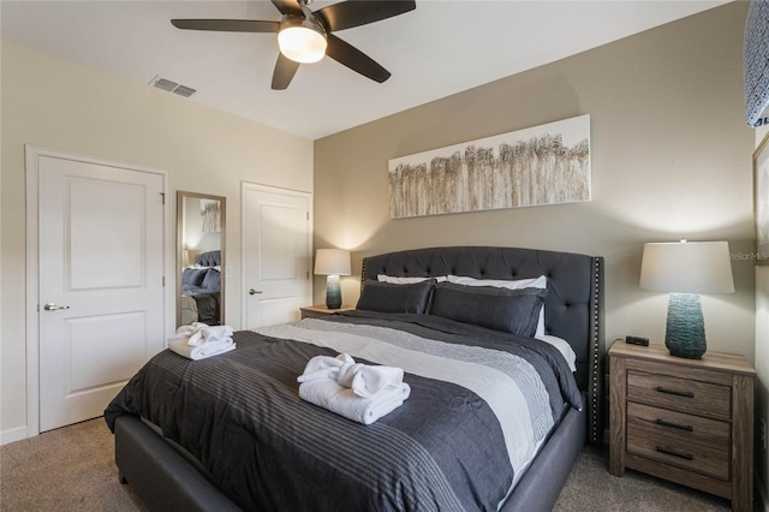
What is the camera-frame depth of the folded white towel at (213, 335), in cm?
191.2
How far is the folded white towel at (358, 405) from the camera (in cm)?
118.3
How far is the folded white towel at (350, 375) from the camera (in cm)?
126.0
